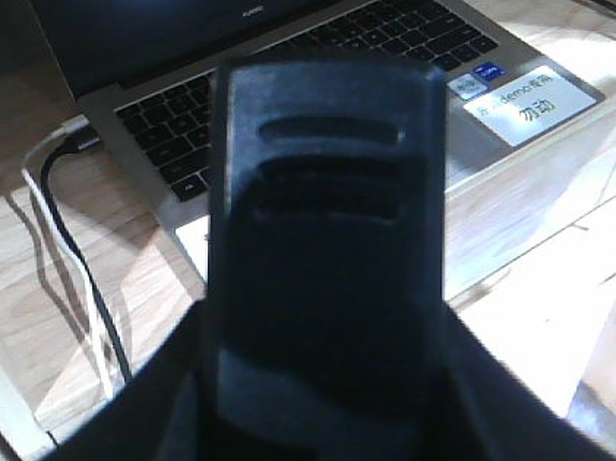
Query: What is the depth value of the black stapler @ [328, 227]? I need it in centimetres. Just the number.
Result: 9.4
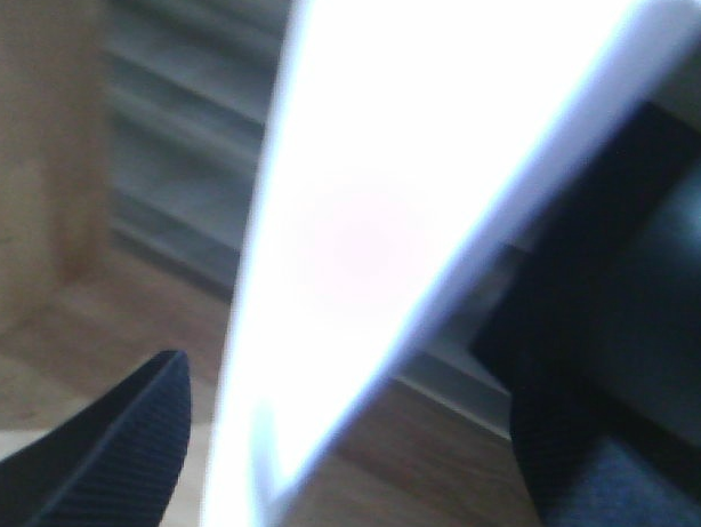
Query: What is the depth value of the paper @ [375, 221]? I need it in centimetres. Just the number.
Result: 9.6
